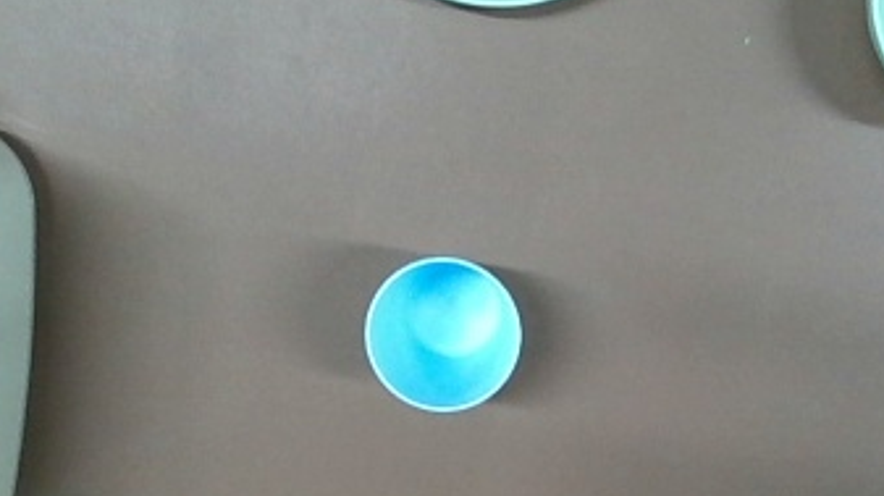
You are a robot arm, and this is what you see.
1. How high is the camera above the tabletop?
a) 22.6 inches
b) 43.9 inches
a
